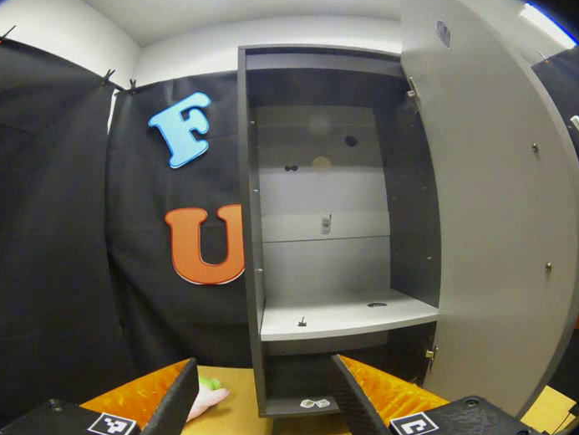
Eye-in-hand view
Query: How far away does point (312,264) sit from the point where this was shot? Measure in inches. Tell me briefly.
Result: In camera coordinates, point (312,264) has a depth of 26.9 in.
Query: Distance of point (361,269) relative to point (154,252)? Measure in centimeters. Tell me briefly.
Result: Taking depth into account, point (154,252) and point (361,269) are 70.6 cm apart.
